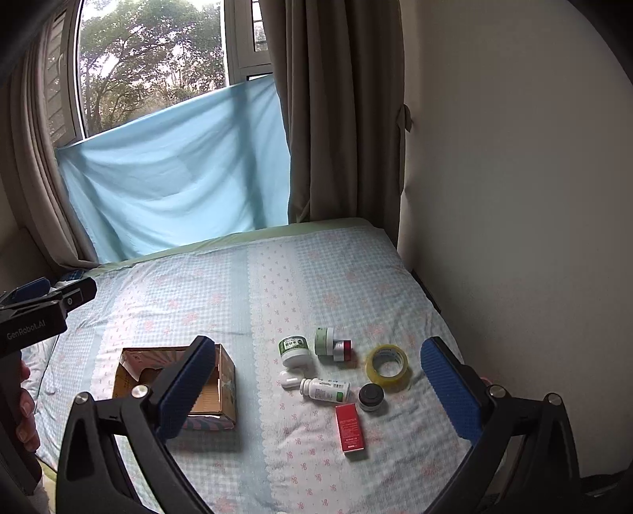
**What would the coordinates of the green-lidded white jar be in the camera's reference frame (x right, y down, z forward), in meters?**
(-0.052, 0.181, 0.525)

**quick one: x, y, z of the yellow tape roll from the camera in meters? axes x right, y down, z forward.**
(0.168, 0.236, 0.531)

